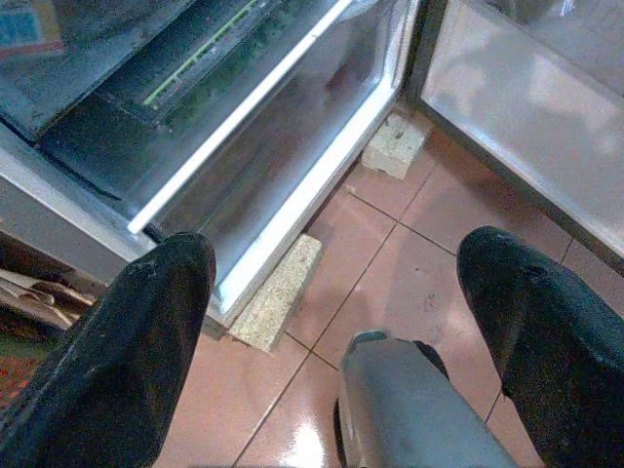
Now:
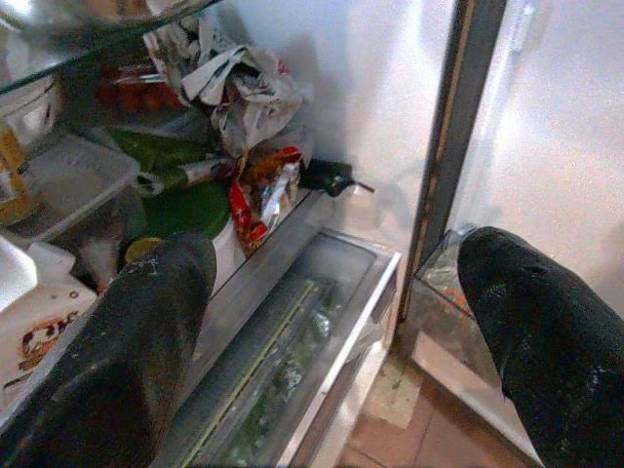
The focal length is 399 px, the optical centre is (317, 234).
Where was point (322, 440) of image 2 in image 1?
[316, 160]
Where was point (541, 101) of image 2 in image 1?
out of view
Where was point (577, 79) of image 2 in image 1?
out of view
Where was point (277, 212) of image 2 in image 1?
out of view
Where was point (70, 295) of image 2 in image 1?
out of view
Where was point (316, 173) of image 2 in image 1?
out of view
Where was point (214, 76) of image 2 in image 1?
out of view
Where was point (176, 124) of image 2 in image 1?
out of view
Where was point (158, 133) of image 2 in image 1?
out of view
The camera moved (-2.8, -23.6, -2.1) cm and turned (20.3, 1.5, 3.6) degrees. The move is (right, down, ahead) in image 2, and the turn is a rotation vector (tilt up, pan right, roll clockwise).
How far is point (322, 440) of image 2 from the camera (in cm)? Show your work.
Match in image 1: (316, 160)
Lens distortion: small
Without the rotation = (316, 160) rotated by (-20.3, -1.5, -3.6) degrees = (305, 303)
Shift in y = 303 - 440 = -137 px
Pixels from centre = 303 - 234 = 69 px
Depth = (focal length · move down - pixels from centre · move ahead) / shift = (399 · (-23.6) - 69 · (-2.1)) / (-137) = (-9416.4 - (-144.9)) / (-137) = -9271.5 / (-137) = 67.7 cm
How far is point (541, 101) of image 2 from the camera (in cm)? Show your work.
Match in image 1: out of view, so can't triangulate
Depth by eye ≈ 34.3 cm
